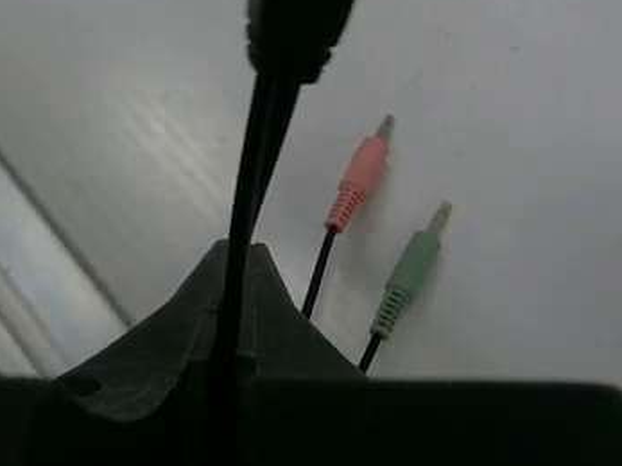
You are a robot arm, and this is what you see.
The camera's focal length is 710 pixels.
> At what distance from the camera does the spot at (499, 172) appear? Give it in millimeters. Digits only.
210
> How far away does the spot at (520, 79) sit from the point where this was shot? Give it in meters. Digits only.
0.218
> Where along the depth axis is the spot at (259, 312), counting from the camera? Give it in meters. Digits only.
0.104
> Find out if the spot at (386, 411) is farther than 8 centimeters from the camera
no
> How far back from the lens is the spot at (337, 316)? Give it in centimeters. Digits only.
20.0
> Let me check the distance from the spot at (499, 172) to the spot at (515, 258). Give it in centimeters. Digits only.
2.6
